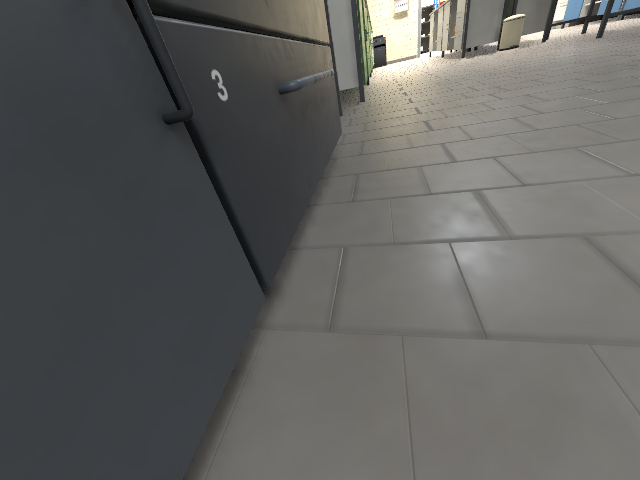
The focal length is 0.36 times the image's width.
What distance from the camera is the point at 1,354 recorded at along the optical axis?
0.346ft

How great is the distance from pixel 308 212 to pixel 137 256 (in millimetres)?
526

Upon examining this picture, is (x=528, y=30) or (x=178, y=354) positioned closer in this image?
(x=178, y=354)

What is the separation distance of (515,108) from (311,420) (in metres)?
1.432

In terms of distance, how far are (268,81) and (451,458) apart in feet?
1.639

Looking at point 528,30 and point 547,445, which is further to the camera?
point 528,30

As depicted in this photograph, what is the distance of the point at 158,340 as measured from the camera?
0.578 ft

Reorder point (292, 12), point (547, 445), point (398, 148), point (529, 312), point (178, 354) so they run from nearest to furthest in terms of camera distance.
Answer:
point (178, 354), point (547, 445), point (529, 312), point (292, 12), point (398, 148)

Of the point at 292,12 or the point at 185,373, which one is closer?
the point at 185,373

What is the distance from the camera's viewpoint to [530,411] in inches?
9.50

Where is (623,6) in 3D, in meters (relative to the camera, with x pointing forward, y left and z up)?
(3.926, -4.795, 3.689)

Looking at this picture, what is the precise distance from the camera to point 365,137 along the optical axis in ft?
3.935

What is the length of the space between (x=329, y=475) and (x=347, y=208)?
1.707 feet

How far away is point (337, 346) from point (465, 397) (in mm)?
151

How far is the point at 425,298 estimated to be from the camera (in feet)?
1.222

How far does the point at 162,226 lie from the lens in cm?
18.4

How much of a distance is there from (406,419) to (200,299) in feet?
0.779

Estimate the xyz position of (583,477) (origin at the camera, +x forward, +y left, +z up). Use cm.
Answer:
(20.1, -21.3, -19.2)

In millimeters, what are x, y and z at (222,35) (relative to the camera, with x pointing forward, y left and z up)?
(267, 105, 220)

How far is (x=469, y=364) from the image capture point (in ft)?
0.939

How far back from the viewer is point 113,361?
0.483 feet

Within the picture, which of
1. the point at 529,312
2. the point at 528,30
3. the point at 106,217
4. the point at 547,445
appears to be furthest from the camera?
the point at 528,30

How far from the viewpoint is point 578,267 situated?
364 mm
